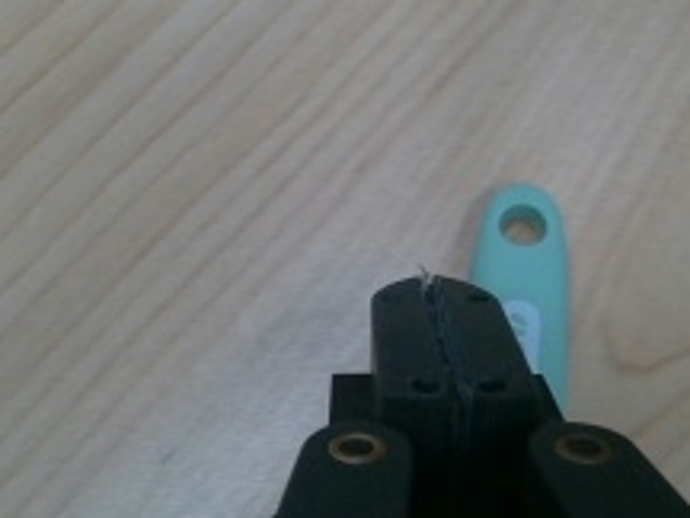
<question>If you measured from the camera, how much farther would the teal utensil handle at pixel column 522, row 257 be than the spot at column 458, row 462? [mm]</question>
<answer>42</answer>
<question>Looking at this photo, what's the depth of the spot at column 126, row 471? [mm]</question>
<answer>115</answer>
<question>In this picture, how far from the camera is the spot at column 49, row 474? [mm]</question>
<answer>116</answer>
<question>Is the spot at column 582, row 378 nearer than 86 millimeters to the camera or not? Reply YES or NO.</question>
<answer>NO.</answer>
